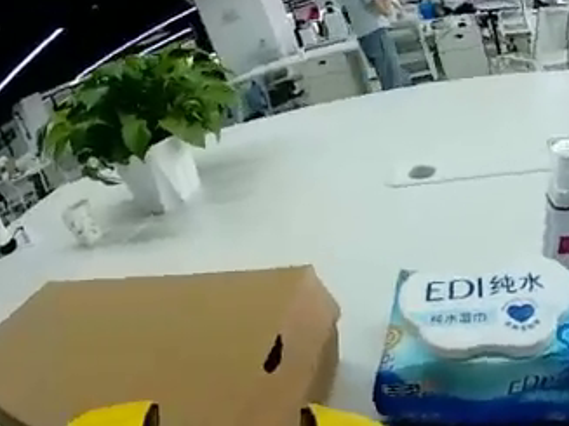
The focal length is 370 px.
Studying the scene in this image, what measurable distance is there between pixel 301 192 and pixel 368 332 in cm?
30.8

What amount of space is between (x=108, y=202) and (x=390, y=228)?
0.790m

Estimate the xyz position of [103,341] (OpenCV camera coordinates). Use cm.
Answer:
(-11.4, 8.3, 20.4)

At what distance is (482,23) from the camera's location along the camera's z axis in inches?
110.08

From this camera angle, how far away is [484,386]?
6.15 inches

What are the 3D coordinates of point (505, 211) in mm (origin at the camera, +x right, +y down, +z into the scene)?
(241, -6, 347)

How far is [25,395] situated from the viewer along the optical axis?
6.08 inches

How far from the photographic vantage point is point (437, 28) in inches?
105.12

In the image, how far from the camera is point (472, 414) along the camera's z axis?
162 mm

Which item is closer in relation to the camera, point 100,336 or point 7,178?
point 100,336

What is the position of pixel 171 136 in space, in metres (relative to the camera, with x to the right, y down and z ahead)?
(-0.203, -0.142, 0.637)

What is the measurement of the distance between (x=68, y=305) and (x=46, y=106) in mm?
6586

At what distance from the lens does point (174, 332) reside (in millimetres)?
199

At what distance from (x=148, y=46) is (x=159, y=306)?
6179mm

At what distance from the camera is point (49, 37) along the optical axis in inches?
151.40

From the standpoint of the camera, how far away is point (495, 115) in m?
0.593

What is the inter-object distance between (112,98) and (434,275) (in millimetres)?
551

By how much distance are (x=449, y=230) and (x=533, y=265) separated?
0.563 ft

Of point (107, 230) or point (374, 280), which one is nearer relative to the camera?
point (374, 280)

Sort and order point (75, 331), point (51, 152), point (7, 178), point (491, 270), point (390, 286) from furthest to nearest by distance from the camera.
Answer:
point (7, 178) > point (51, 152) > point (390, 286) > point (75, 331) > point (491, 270)

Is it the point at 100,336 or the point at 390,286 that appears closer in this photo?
the point at 100,336

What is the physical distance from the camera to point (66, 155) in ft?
1.904

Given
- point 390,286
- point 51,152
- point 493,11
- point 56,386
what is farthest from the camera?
point 493,11
